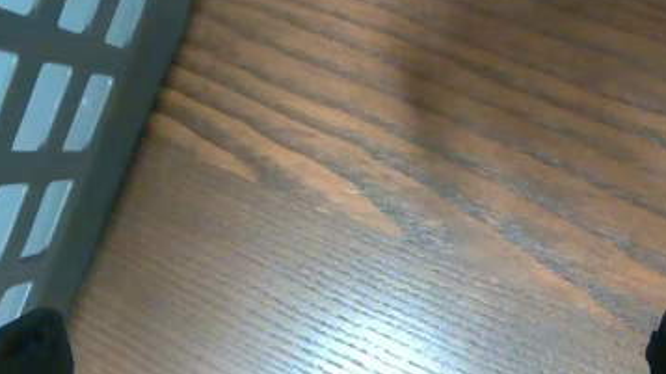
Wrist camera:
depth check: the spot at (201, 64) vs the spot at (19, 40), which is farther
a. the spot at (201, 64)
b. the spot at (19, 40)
a
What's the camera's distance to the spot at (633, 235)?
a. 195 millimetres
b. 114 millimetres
a
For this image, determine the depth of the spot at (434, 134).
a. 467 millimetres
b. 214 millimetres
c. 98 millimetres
b
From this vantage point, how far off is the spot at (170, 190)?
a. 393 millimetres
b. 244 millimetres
b
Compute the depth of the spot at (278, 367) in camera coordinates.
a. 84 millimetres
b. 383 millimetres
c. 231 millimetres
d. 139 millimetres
c
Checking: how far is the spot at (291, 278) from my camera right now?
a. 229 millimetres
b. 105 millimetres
a
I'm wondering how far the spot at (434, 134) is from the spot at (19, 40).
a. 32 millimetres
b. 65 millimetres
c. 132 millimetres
c
